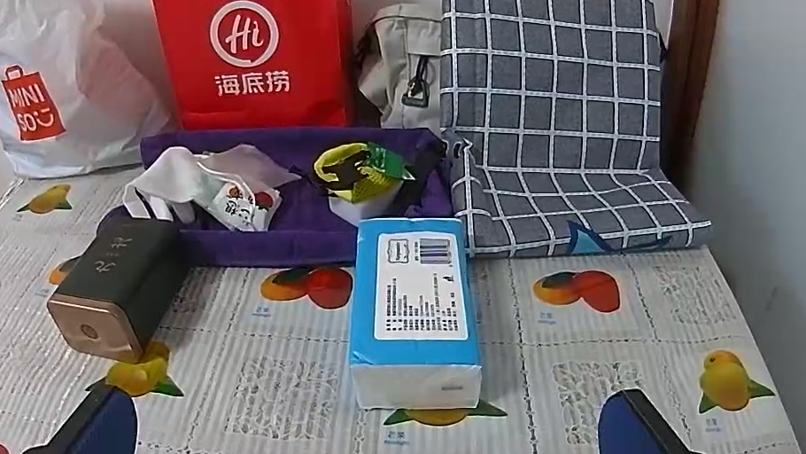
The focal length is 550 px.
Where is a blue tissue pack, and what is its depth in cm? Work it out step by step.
Pixel: (414, 309)
Edges: (350, 313), (475, 312)
Size in pixels = sqrt((475 - 350)**2 + (313 - 312)**2) = 125 px
True size ~ 8.8 cm
Depth = focal length * true size / size in pixels = 550 * 8.8 / 125 = 38.7 cm
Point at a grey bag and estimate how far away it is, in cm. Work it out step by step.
Pixel: (402, 66)
Edges: (396, 4), (397, 128)
Size in pixels = sqrt((397 - 396)**2 + (128 - 4)**2) = 124 px
True size ~ 15.1 cm
Depth = focal length * true size / size in pixels = 550 * 15.1 / 124 = 67.0 cm
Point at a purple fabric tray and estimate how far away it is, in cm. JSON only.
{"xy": [267, 242], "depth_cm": 49.4}
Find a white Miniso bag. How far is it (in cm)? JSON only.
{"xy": [47, 66], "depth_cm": 53.9}
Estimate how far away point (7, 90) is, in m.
0.565
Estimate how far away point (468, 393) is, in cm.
36.7
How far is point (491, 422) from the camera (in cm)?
36.7
